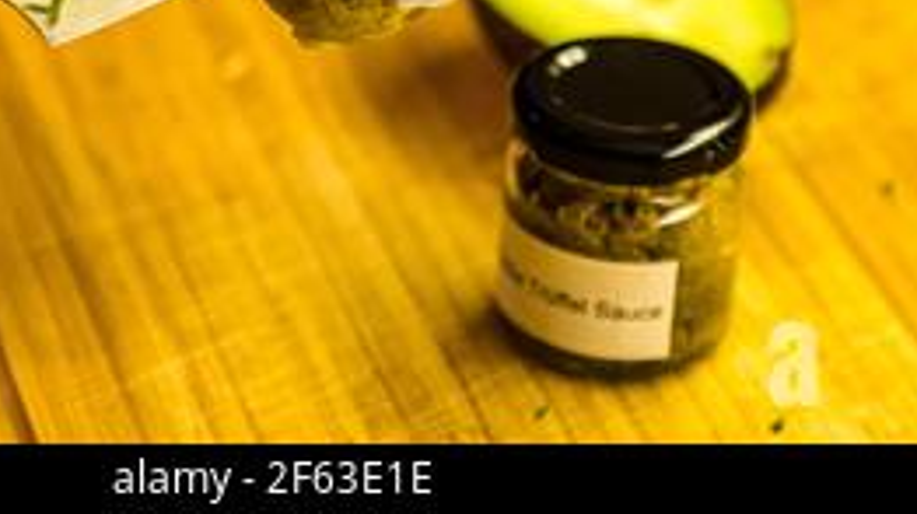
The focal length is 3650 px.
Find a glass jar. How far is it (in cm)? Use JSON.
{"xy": [621, 204], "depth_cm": 76.0}
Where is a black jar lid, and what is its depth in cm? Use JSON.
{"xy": [631, 110], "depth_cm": 76.4}
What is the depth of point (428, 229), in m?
0.838
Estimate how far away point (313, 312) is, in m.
0.812
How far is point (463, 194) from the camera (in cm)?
84.9
